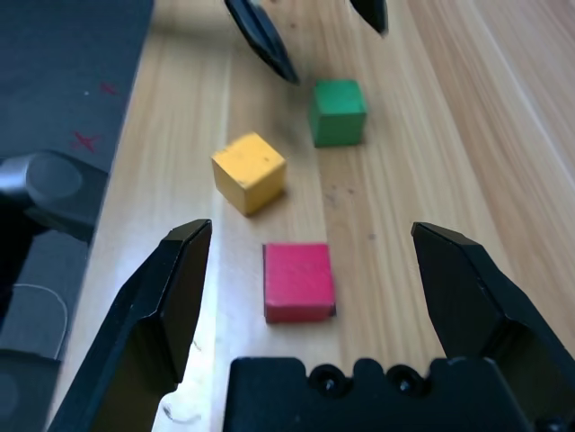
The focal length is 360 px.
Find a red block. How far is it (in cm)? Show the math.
Pixel: (298, 282)
Endpoints: (298, 243), (300, 322)
Apparent span = √((300 - 298)² + (322 - 243)²) = 79 px
True span ≈ 5.0 cm
Distance from the camera = focal length · true span / apparent span = 360 · 5.0 / 79 = 22.8 cm
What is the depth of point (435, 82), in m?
0.368
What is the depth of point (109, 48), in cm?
149.9
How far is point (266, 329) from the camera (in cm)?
23.2
